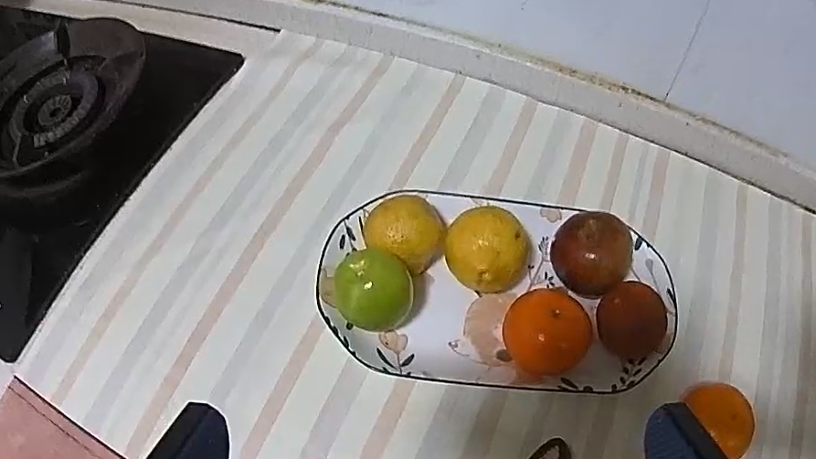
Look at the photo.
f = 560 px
Side to side, the width of the yellow lemon at pixel column 487, row 249 is about 6.0 centimeters.
The span of the small round fruit at pixel column 594, row 240 from edge to edge is 6.1 centimeters.
The width of the green apple at pixel column 371, row 282 is 5.2 centimeters.
The image puts the flowered plate at a depth of 41.0 centimeters.
From the viewpoint of this photo, the yellow lemon at pixel column 487, row 249 is 38.7 centimeters away.
